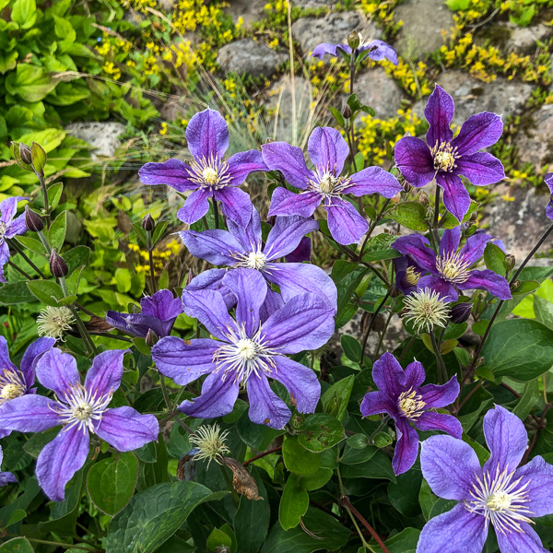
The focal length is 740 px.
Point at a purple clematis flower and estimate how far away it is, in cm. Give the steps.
Position in the image: (248, 350)
Opposite edges: (156, 365), (329, 337)
Span in pixels = √((329 − 156)² + (365 − 337)²) = 175 px
True span ≈ 10.2 cm
Depth = focal length × true span / span in pixels = 740 × 10.2 / 175 = 43.1 cm
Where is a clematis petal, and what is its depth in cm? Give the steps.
Position in the image: (62, 461)
Opposite edges: (45, 493), (78, 429)
Span in pixels = √((78 − 45)² + (493 − 429)²) = 72 px
True span ≈ 4.1 cm
Depth = focal length × true span / span in pixels = 740 × 4.1 / 72 = 42.1 cm
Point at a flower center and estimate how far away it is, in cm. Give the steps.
Position in the image: (500, 500)
Opposite edges: (475, 478), (531, 522)
Span in pixels = √((531 − 475)² + (522 − 478)²) = 71 px
True span ≈ 4.0 cm
Depth = focal length × true span / span in pixels = 740 × 4.0 / 71 = 41.7 cm
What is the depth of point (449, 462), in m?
0.405
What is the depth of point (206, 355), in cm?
43.9
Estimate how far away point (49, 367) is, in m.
0.434
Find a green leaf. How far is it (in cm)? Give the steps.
Position in the image: (112, 482)
Opposite edges: (100, 510), (129, 452)
Span in pixels = √((129 − 100)² + (510 − 452)²) = 65 px
True span ≈ 3.7 cm
Depth = focal length × true span / span in pixels = 740 × 3.7 / 65 = 42.1 cm
